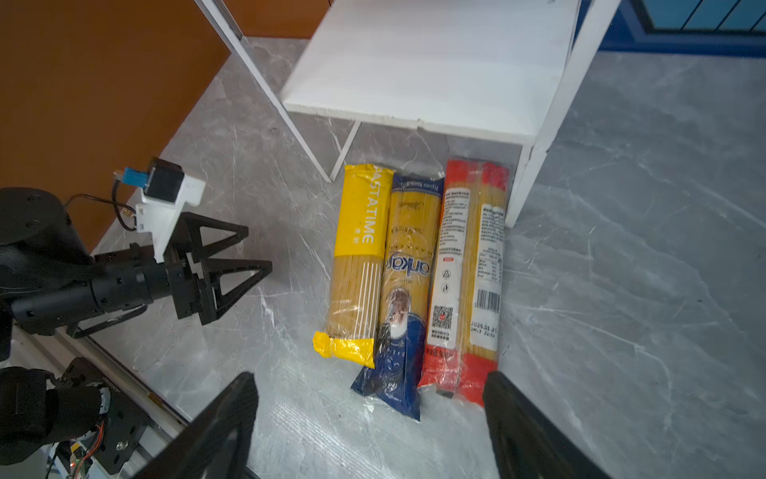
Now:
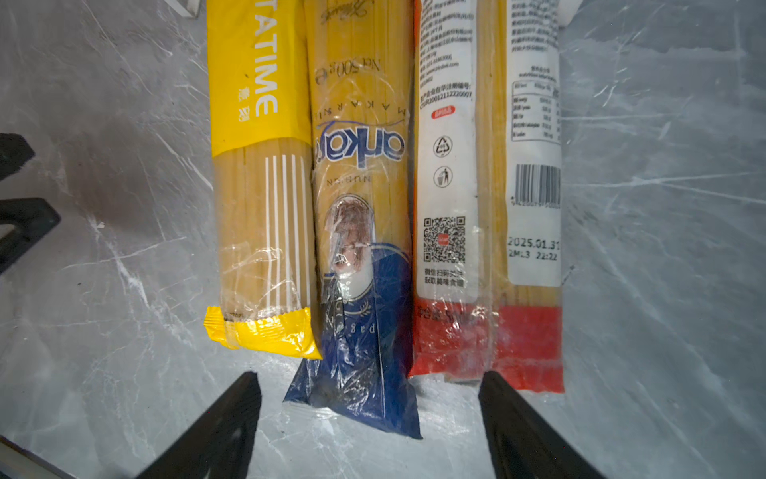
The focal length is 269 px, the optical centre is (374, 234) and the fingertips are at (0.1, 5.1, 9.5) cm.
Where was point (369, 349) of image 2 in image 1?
[400, 364]
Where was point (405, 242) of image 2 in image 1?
[424, 315]
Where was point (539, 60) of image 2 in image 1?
[492, 245]
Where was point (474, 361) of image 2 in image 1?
[450, 380]
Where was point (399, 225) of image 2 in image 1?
[422, 306]
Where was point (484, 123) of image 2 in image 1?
[466, 268]
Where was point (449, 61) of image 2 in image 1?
[453, 238]
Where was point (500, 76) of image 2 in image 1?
[475, 249]
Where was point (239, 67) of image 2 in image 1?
[356, 218]
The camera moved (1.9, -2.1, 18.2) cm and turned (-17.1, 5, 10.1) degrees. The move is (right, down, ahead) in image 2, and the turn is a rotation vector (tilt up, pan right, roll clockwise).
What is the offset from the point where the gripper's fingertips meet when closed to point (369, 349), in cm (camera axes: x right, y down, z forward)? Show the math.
Same point in image 1: (400, 364)
Lens distortion: small, but non-square pixels can throw off triangulation
Depth by eye: about 14.7 cm
Right of the camera: about -0.3 cm
Down from the camera: about 5.9 cm
From the fingertips = (right, down, depth) - fingertips = (-0.3, 5.9, 14.7) - (0.1, 5.1, 9.5) = (-0.4, 0.8, 5.2) cm
Is that point where the fingertips would close? no
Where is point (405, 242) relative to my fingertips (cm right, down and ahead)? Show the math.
Same point in image 1: (424, 315)
Lens distortion: small, but non-square pixels can throw off triangulation
Depth by eye: about 16.1 cm
Right of the camera = (x - centre x) * depth / focal length = (405 - 374) * 16.1 / 269 = 1.9 cm
Down from the camera = (y - centre y) * depth / focal length = (242 - 234) * 16.1 / 269 = 0.5 cm
From the fingertips = (right, down, depth) - fingertips = (1.9, 0.5, 16.1) - (0.1, 5.1, 9.5) = (1.8, -4.6, 6.6) cm
Is that point where the fingertips would close? no
